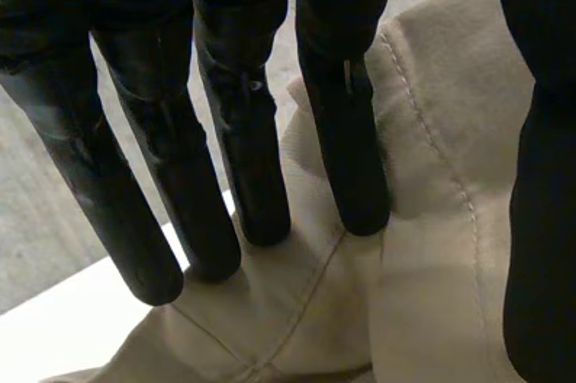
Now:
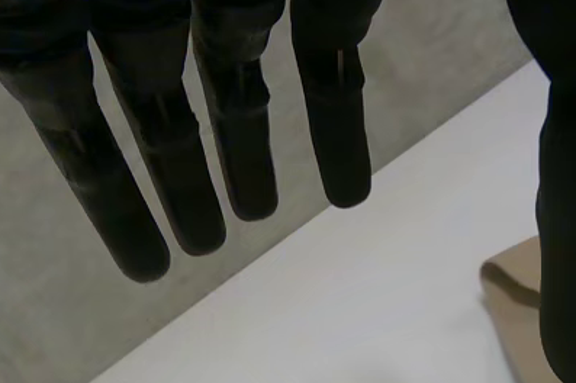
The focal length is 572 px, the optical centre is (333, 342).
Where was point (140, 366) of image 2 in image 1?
out of view
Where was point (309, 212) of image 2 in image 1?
out of view
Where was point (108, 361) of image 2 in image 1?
out of view
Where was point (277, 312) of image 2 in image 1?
out of view
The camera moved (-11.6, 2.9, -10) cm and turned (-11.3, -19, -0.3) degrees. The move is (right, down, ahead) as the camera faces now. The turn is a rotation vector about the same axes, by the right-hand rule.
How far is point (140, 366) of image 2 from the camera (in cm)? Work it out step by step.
Match in image 1: out of view, so can't triangulate
Depth ≈ 58.2 cm
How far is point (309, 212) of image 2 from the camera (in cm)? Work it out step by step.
Match in image 1: out of view, so can't triangulate
Depth ≈ 65.5 cm
